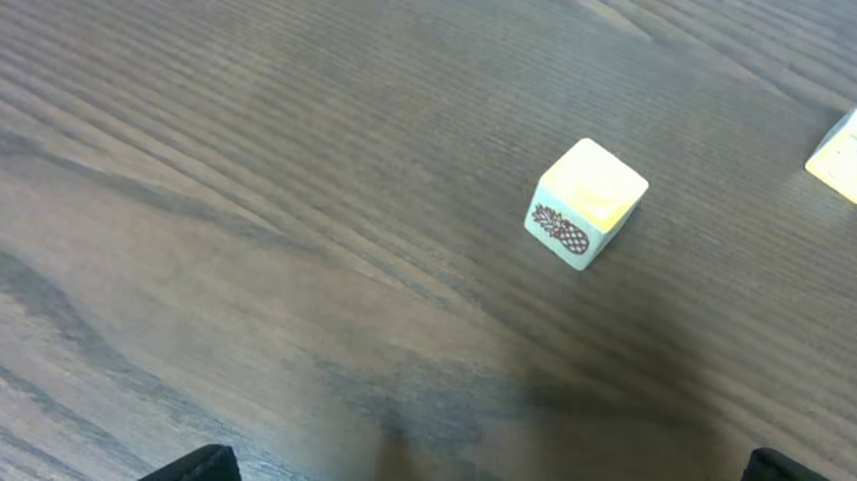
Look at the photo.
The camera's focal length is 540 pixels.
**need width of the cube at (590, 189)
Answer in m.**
0.031 m

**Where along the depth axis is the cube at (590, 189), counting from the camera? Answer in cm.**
18.4 cm

